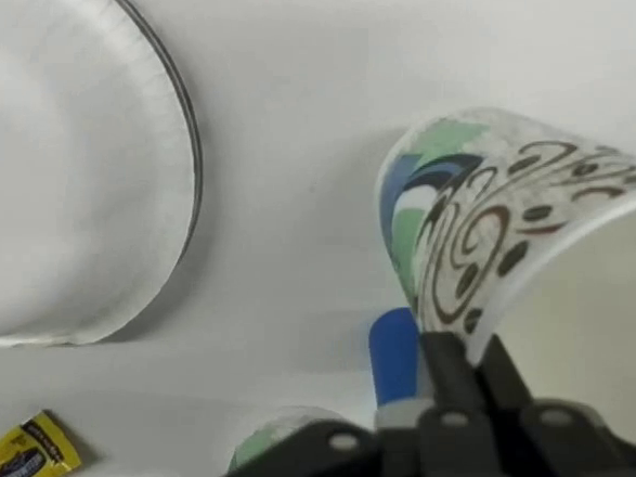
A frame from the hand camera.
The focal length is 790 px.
Please report the distance between the lens and the held cup at (522, 226). (in cm) Answer in a sentence. From where the picture was taken, the held cup at (522, 226) is about 16.2 cm away.
What's the distance to pixel (131, 289) from the camera position? (in cm) Tell me briefly. The image puts pixel (131, 289) at a depth of 28.3 cm.
the depth at pixel (77, 160)? (in cm) Tell me briefly. The distance between the lens and pixel (77, 160) is 24.1 cm.
Of pixel (230, 12) and pixel (617, 334), which has the smaller depth? Answer in a sentence. Checking pixel (230, 12) against pixel (617, 334), the one with less depth is pixel (617, 334).
Tell me how far into the scene pixel (365, 163) sits, measured from the camera. (in cm) Tell me briefly. The depth of pixel (365, 163) is 28.8 cm.
For this image, determine the depth of pixel (300, 147). (in cm) Tell me briefly. Pixel (300, 147) sits 28.5 cm from the camera.
Distance between pixel (365, 163) and the held cup at (522, 226) please
(in cm) Answer in a sentence. The estimated distance from the held cup at (522, 226) to pixel (365, 163) is 13.0 cm.
Estimate how far from the lens pixel (180, 73) is. (in cm) Answer in a sentence. From the viewpoint of this photo, pixel (180, 73) is 27.3 cm away.
